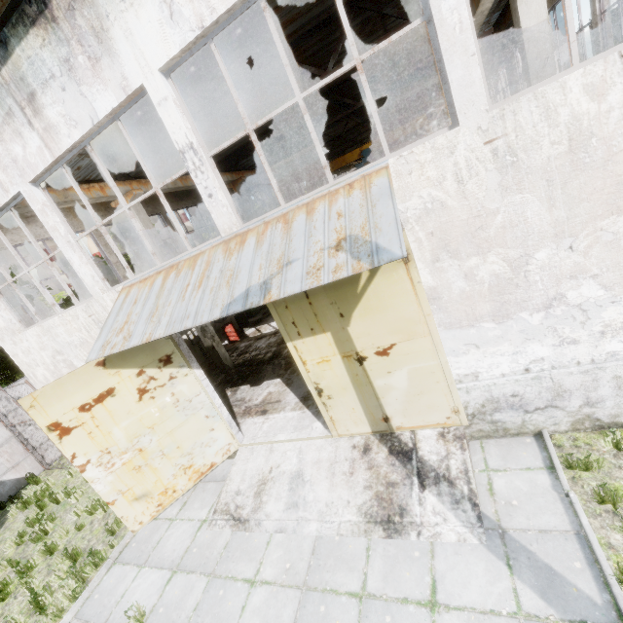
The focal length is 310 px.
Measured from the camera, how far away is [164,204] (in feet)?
19.7

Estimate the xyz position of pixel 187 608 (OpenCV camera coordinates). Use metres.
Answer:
(-2.17, 5.20, 5.45)

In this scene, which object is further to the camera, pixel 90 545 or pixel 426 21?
pixel 90 545

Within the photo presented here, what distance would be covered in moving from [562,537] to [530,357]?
2473 millimetres

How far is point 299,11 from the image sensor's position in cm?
872

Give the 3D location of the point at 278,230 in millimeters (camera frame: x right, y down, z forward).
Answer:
(-514, -1280, 4906)

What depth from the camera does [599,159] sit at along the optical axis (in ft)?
12.5

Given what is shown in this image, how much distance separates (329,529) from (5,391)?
1247 centimetres

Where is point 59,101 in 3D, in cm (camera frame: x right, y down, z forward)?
(-447, -372, 553)

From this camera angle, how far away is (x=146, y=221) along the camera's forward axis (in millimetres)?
11578

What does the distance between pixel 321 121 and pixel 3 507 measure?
2631 centimetres

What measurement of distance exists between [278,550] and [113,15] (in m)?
9.21

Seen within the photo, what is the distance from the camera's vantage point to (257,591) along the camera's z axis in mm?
5227

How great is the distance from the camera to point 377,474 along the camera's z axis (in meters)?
6.04

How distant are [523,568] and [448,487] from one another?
1.35 meters

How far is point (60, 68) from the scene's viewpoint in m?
5.26

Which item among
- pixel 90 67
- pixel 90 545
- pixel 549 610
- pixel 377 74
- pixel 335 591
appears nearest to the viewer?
pixel 549 610

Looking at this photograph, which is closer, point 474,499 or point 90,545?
point 474,499

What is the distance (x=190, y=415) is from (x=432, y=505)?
5544 mm

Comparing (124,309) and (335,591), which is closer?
(335,591)

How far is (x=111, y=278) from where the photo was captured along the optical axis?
55.6 feet

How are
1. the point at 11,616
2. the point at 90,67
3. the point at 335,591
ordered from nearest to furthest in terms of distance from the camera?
the point at 335,591
the point at 90,67
the point at 11,616

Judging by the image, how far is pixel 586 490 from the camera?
4.59 metres
